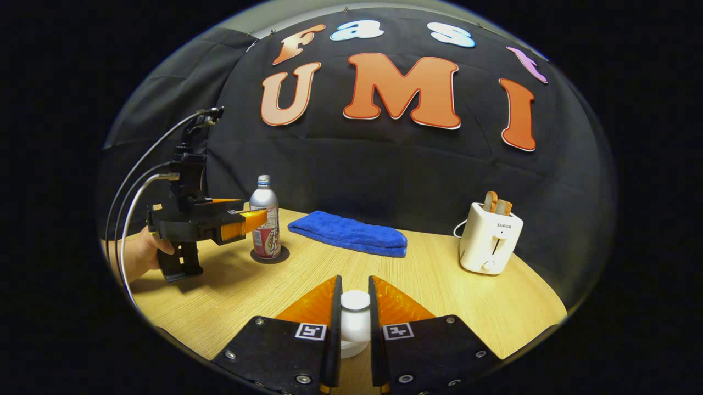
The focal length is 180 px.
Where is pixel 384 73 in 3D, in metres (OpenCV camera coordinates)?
(0.110, -0.507, 0.448)

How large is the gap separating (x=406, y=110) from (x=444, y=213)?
422mm

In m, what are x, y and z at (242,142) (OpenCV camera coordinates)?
(-0.551, -0.340, 0.708)

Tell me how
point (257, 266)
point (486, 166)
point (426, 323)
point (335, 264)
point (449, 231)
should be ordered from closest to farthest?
point (426, 323)
point (257, 266)
point (335, 264)
point (486, 166)
point (449, 231)

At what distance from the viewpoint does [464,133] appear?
0.44 meters

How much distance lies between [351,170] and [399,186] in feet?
0.59

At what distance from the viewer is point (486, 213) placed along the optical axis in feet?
1.09

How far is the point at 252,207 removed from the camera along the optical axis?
0.33m

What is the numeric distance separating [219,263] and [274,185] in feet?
1.65

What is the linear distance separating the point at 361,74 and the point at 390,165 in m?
0.40

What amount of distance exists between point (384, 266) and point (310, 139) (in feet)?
1.81

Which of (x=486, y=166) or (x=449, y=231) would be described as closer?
(x=486, y=166)

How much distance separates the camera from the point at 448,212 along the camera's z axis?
0.56 m

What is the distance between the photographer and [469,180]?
494mm

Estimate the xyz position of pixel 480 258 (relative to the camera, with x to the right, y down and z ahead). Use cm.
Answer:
(31.0, 15.4, 32.3)

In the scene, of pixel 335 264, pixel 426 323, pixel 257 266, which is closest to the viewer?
pixel 426 323

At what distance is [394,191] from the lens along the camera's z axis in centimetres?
59.8

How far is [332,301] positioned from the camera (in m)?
0.10

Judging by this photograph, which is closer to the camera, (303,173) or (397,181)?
(397,181)

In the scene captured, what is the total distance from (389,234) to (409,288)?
0.23m

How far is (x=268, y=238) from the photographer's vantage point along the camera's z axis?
1.181ft

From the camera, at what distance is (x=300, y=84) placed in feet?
1.79

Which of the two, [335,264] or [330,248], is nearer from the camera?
[335,264]
